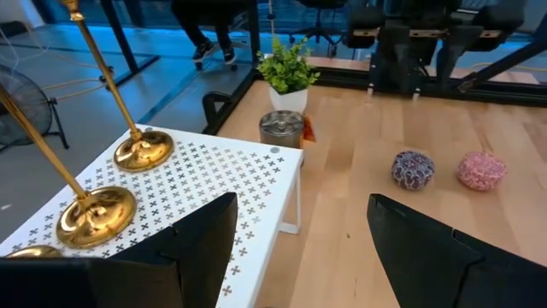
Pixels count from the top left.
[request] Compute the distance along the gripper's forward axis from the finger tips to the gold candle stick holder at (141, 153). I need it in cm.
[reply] 19.4 cm
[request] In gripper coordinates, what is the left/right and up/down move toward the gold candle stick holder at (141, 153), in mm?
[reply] left: 161 mm / down: 46 mm
